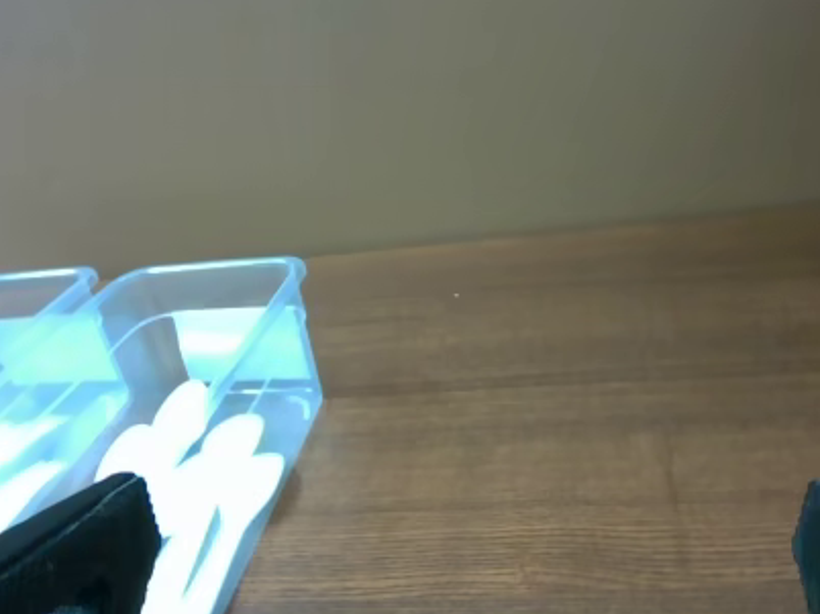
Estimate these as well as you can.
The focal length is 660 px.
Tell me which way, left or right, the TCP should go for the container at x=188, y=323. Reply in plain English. The container at x=188, y=323 lies to the gripper's left.
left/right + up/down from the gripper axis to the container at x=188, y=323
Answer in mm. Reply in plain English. To center the container at x=188, y=323 on the tool axis, the gripper moves 193 millimetres to the left and 146 millimetres down.
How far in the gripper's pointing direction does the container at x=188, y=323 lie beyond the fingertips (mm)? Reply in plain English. Moving straight along its axis, the tool tip reaches the level of the container at x=188, y=323 after 311 millimetres.
